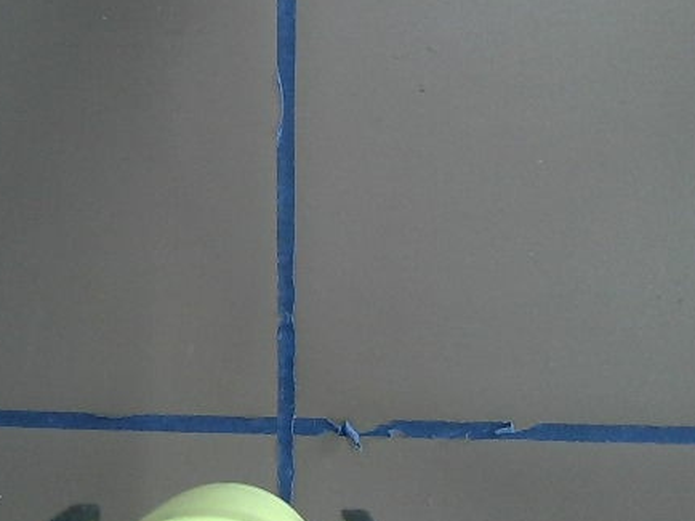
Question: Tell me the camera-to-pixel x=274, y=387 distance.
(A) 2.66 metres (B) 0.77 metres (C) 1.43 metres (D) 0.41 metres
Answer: (D)

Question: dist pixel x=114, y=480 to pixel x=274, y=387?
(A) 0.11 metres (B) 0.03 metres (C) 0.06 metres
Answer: (A)

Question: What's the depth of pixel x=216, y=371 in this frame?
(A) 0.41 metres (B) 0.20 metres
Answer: (A)

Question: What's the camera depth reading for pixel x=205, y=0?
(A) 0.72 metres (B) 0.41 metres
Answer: (B)

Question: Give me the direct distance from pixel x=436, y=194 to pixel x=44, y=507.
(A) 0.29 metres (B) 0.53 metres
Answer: (A)

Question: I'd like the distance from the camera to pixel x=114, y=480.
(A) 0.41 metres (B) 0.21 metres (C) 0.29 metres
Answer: (A)

